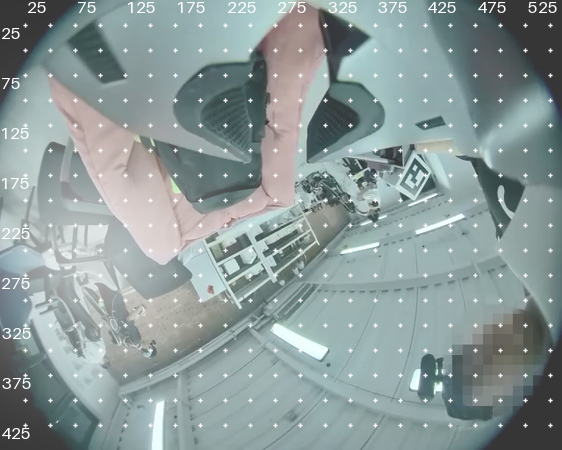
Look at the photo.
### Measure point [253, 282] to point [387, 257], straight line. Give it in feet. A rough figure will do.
12

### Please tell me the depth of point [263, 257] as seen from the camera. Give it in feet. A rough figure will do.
10

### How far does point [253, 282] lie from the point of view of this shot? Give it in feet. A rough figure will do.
10

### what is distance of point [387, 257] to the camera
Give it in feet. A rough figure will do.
10

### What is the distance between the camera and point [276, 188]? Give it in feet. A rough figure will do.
2

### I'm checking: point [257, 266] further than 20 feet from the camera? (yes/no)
No

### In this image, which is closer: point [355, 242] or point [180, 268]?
point [180, 268]

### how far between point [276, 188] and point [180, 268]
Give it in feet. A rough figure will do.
2

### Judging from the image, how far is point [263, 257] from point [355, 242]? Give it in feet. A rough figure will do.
13

